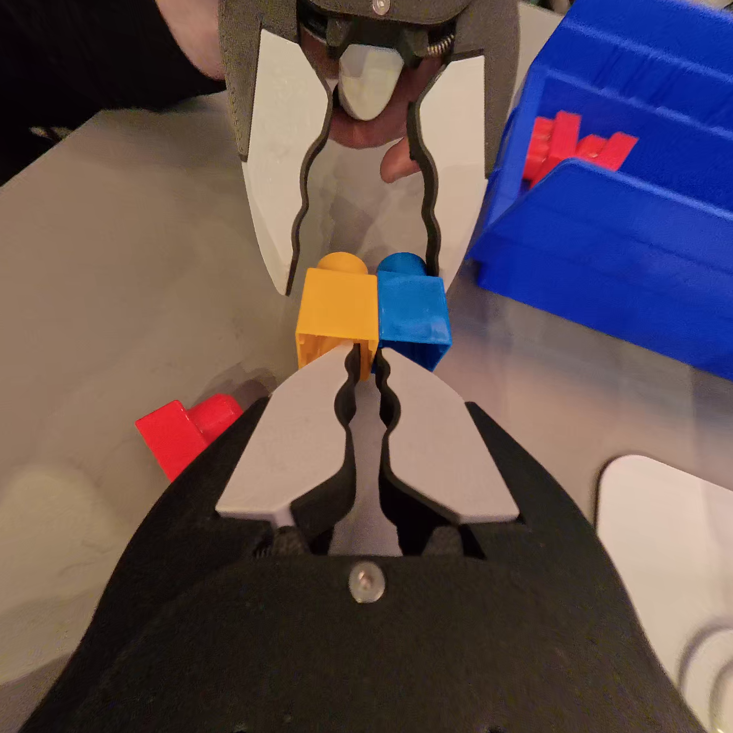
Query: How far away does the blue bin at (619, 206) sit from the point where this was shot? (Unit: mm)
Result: ~137 millimetres
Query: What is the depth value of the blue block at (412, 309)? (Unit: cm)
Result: ~13.2 centimetres
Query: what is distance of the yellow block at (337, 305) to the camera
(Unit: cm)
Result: ~12.5 centimetres
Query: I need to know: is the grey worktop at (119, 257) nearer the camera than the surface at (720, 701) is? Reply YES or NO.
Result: NO
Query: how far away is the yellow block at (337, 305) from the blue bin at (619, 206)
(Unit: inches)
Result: ~5.3 inches
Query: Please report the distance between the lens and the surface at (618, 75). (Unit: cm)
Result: ~24.0 centimetres
